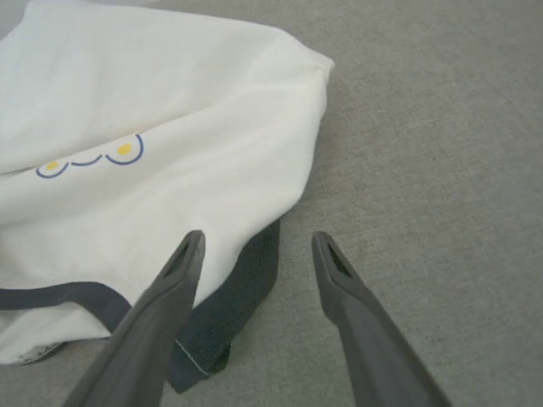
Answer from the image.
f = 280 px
What depth does the camera see the spot at pixel (344,131) at?
The camera is 7.0 inches from the spot at pixel (344,131).

Tell me the distance from the viewpoint to the spot at pixel (375,314).
Its depth is about 2.9 inches.

Guess how far the spot at pixel (284,330) is from the lens.
Roughly 5.4 inches.

How far does the spot at pixel (69,367) lie from the point of view of this shot?
I'd estimate 5.2 inches.

How far back from the lens is the spot at pixel (271,244)?
Close to 5.7 inches.

What's the depth to the spot at pixel (439,182)?
Depth: 6.3 inches.

